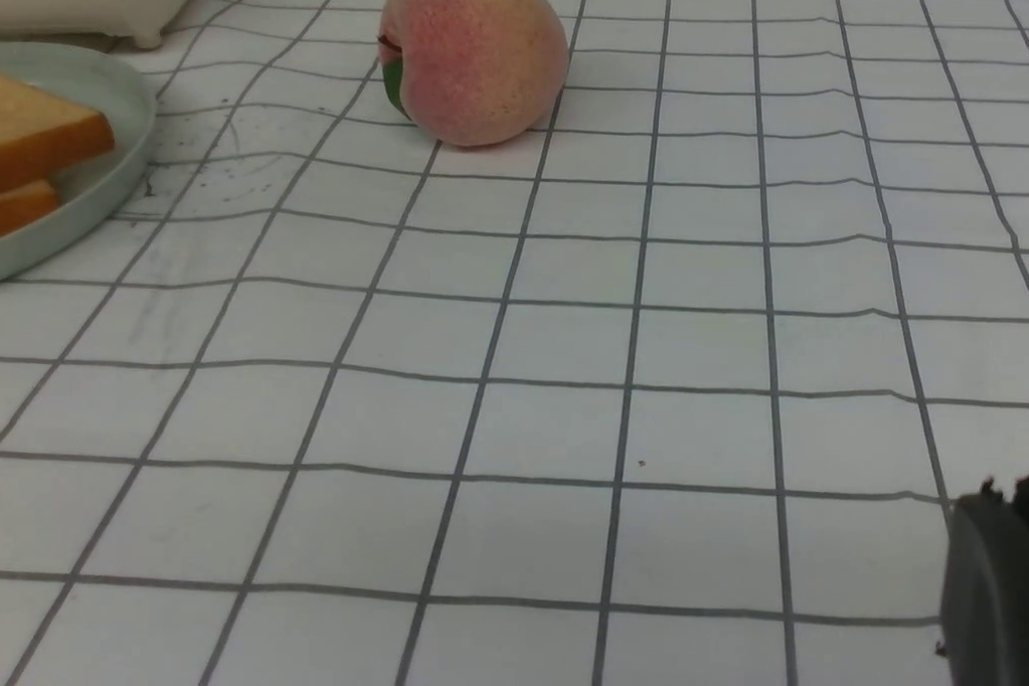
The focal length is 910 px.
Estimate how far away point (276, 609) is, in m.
0.24
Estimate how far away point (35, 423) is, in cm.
28.8
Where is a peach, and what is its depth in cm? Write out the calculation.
Pixel: (472, 28)
Edges: (379, 54), (567, 54)
Size in the image = 567 - 379 = 188 px
Physical size ~ 8.0 cm
Depth = focal length * physical size / size in the image = 910 * 8.0 / 188 = 38.7 cm
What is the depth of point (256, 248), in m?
0.35
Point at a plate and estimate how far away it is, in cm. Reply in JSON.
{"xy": [78, 73], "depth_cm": 43.2}
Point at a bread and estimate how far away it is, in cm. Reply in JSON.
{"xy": [47, 131], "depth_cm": 34.6}
